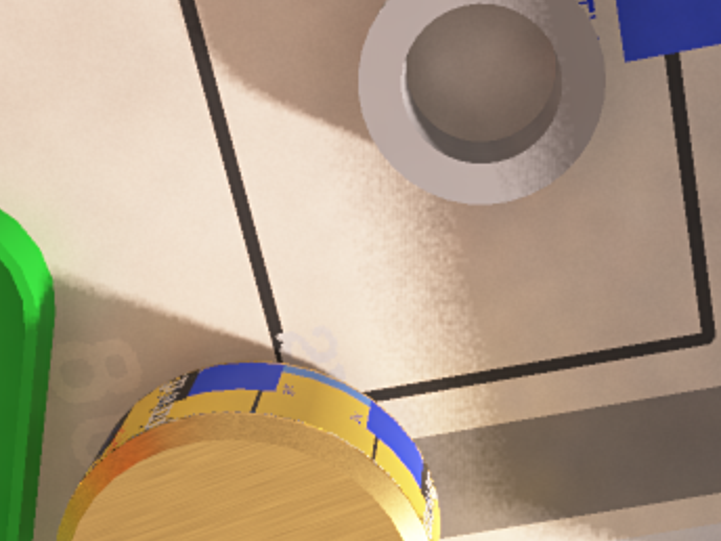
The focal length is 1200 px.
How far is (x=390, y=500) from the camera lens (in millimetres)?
255

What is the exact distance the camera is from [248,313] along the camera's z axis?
28.0 centimetres

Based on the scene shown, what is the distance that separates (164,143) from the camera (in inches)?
10.54

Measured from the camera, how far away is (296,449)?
25.1cm

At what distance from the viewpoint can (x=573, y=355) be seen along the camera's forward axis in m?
0.276

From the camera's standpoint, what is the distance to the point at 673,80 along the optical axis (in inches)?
9.96
